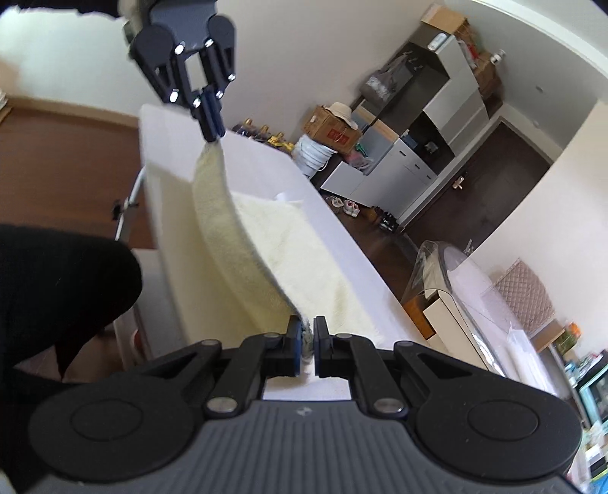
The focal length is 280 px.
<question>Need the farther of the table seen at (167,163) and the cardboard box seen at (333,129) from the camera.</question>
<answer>The more distant is the cardboard box.</answer>
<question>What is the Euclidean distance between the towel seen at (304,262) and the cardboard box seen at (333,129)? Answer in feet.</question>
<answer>Approximately 6.4 ft.</answer>
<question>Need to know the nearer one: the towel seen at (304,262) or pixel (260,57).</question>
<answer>Pretty sure it's the towel seen at (304,262).</answer>
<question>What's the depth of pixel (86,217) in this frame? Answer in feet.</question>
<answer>Around 3.0 ft.</answer>
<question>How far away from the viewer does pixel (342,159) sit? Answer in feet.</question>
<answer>7.5 ft from the camera.</answer>
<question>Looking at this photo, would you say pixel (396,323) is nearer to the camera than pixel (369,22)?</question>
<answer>Yes.</answer>
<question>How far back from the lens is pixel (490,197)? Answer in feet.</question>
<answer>I'd say 9.3 ft.</answer>
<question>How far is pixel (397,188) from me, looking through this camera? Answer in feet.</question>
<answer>Roughly 9.7 ft.</answer>
